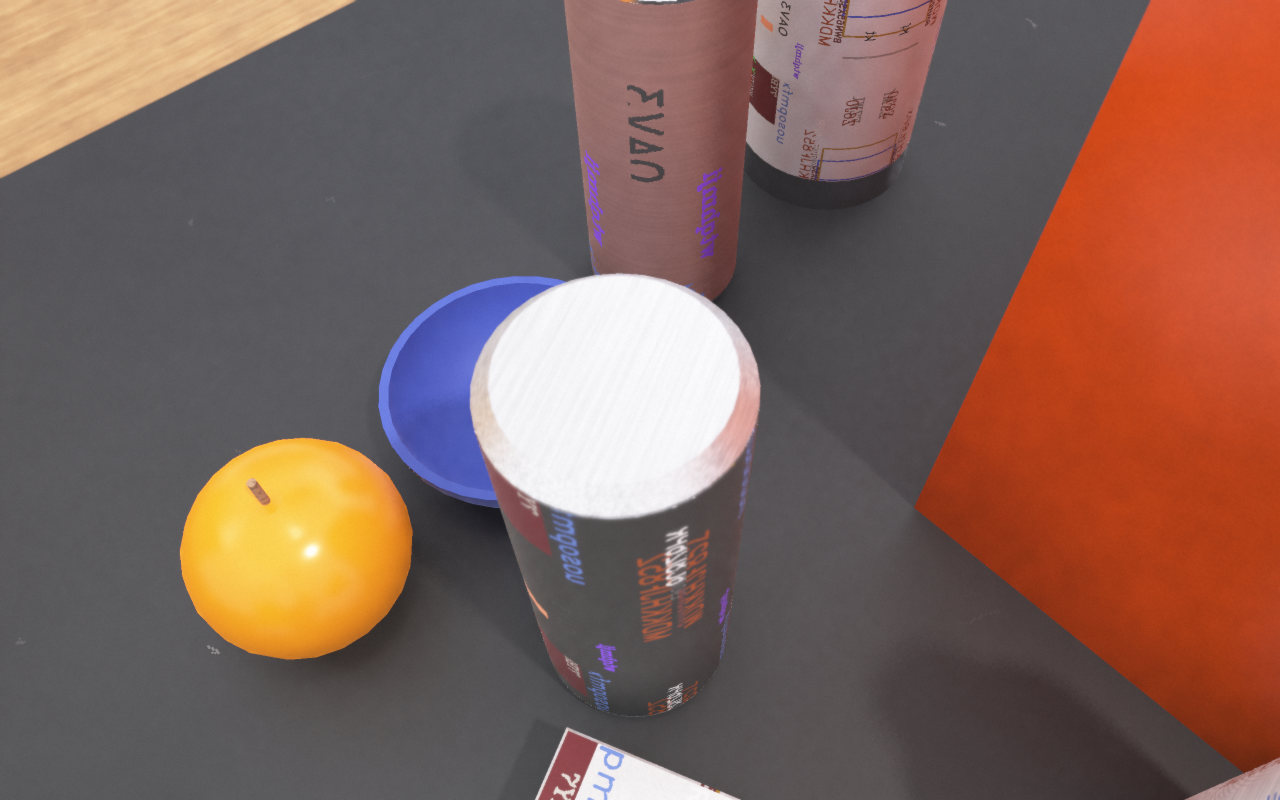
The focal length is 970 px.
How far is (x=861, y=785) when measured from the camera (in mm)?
262

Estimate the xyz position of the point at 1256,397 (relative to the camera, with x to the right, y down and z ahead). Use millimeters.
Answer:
(117, 0, 185)

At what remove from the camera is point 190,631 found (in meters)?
0.290

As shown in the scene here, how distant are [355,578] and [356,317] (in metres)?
0.130

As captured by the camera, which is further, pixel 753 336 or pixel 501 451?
pixel 753 336

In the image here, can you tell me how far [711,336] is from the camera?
178 millimetres

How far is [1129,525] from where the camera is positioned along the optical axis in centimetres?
23.5

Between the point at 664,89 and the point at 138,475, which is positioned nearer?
the point at 664,89

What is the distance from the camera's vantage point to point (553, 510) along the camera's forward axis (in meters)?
0.166

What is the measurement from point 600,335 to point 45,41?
1769 mm

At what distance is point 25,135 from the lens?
1.443 metres

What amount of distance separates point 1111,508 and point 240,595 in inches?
8.52

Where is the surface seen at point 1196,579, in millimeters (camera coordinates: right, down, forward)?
(131, 42, 229)

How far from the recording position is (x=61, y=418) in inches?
13.11

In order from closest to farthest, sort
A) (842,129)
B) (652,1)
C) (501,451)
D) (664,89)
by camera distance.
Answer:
1. (501,451)
2. (652,1)
3. (664,89)
4. (842,129)

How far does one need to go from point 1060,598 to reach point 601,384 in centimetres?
17.3

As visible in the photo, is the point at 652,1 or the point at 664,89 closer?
the point at 652,1

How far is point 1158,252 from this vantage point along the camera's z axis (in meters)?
0.182

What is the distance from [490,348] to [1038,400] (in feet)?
0.438

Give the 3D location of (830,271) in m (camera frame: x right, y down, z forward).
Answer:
(0.070, -0.047, 0.359)

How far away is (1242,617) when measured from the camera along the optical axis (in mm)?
225

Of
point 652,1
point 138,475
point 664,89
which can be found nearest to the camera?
point 652,1

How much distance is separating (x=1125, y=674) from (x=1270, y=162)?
169 millimetres
